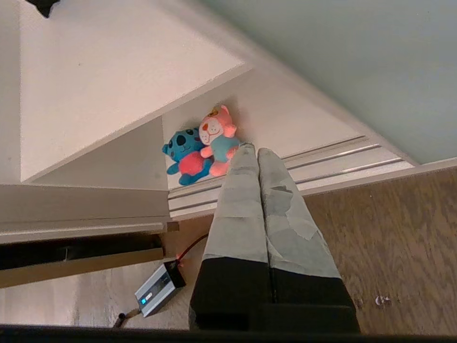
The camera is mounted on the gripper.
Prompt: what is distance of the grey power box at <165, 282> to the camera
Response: 1.085 metres.

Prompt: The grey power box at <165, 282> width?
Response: 0.111 metres.

